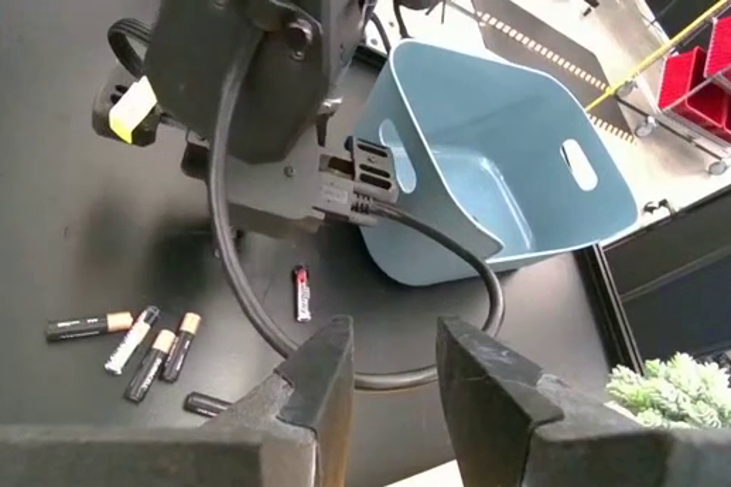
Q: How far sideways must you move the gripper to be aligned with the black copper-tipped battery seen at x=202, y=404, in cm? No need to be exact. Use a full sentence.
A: The lateral shift required before the jaws line up with the black copper-tipped battery seen at x=202, y=404 is 10 cm to the left.
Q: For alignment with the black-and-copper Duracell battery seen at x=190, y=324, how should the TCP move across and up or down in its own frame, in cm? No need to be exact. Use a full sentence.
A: It's 11 cm to the left and 8 cm down in the gripper's frame.
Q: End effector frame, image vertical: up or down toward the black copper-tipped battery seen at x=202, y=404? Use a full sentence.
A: In the camera picture, the jaws need to travel toward the black copper-tipped battery seen at x=202, y=404 by going down.
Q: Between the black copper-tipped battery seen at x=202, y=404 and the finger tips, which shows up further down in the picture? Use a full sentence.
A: In the picture, the black copper-tipped battery seen at x=202, y=404 appears further down.
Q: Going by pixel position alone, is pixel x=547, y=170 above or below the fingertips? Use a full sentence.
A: In the shot, pixel x=547, y=170 is above the fingertips.
